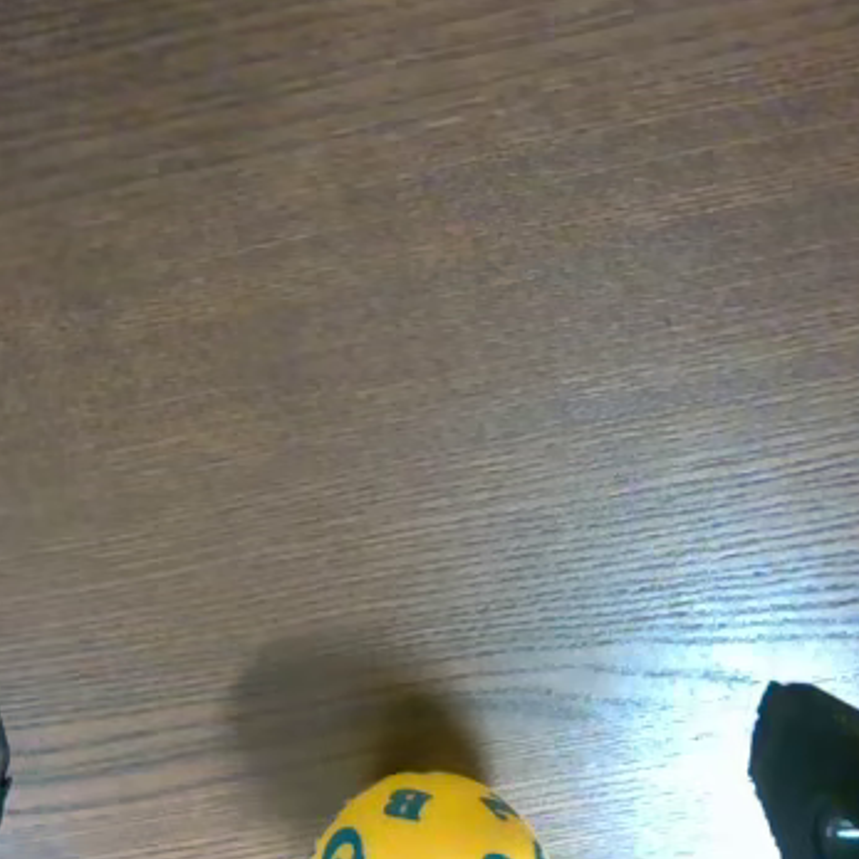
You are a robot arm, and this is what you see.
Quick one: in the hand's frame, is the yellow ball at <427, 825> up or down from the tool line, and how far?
down by 9.7 cm
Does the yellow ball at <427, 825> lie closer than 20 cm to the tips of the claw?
yes
